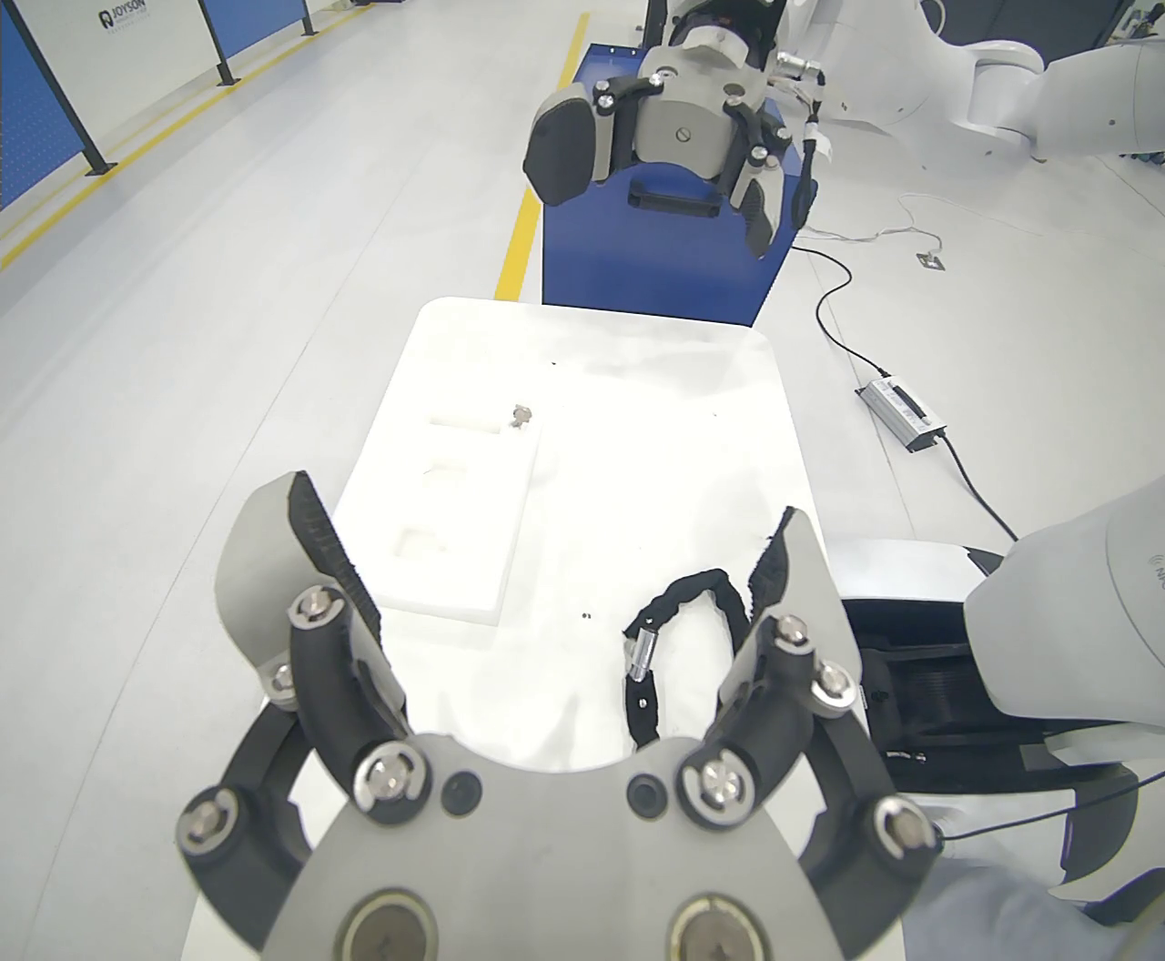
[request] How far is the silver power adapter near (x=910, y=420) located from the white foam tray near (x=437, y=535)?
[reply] 163.9cm
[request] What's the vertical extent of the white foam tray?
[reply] 4.2cm
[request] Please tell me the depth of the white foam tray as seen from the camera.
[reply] 47.6cm
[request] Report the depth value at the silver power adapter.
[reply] 141.4cm
